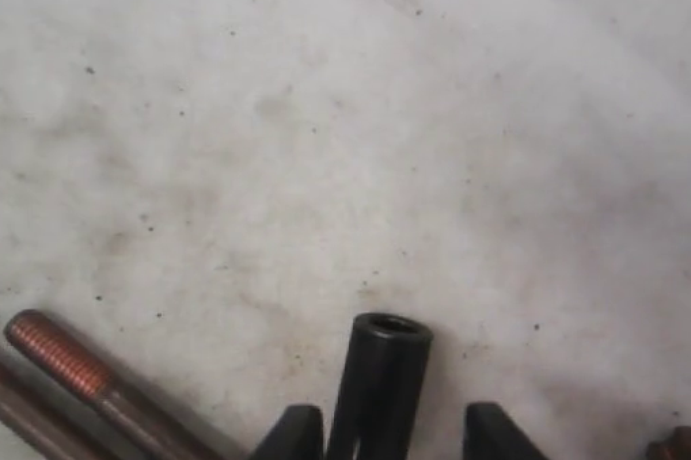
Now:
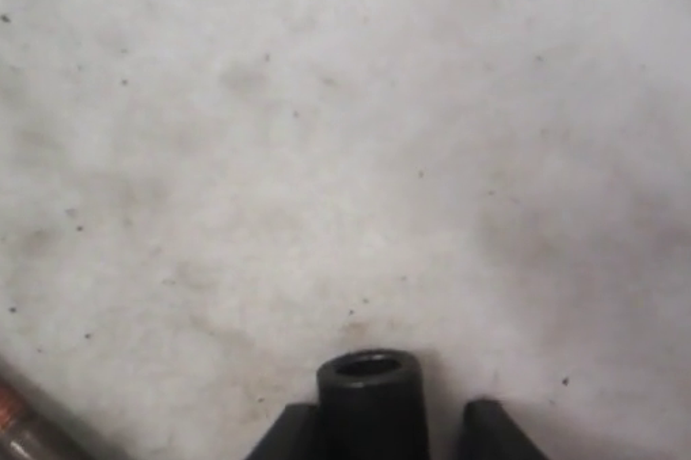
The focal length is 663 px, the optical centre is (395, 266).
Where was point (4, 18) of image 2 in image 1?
[89, 70]
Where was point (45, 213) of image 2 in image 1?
[122, 219]
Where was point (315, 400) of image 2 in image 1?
[342, 354]
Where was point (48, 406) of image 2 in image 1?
[128, 374]
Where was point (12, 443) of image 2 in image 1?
[104, 401]
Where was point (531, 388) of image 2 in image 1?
[511, 334]
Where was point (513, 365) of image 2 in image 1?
[495, 317]
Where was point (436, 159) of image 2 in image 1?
[424, 158]
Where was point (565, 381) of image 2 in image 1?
[536, 327]
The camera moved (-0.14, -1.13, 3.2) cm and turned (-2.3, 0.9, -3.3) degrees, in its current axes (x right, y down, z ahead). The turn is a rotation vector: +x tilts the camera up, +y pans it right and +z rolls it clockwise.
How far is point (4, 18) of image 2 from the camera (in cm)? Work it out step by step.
Match in image 1: (89, 70)
Lens distortion: small
Corrected for the turn = (89, 70) rotated by (2.3, -0.9, 3.3) degrees = (85, 21)
Parallax in x = 85 − 4 = 81 px
Pixels from centre = 85 − 395 = -310 px
Depth = (focal length × move right − pixels from centre × move ahead) / parallax = (663 × (-0.14) − (-310) × 3.2) / 81 = (-92.82 − (-992)) / 81 = 899.18 / 81 = 11.1 cm
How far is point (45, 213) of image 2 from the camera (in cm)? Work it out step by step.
Match in image 1: (122, 219)
Lens distortion: small
Corrected for the turn = (122, 219) rotated by (2.3, -0.9, 3.3) degrees = (113, 176)
Parallax in x = 113 − 45 = 68 px
Pixels from centre = 113 − 395 = -282 px
Depth = (focal length × move right − pixels from centre × move ahead) / parallax = (663 × (-0.14) − (-282) × 3.2) / 68 = (-92.82 − (-902.4)) / 68 = 809.58 / 68 = 11.9 cm
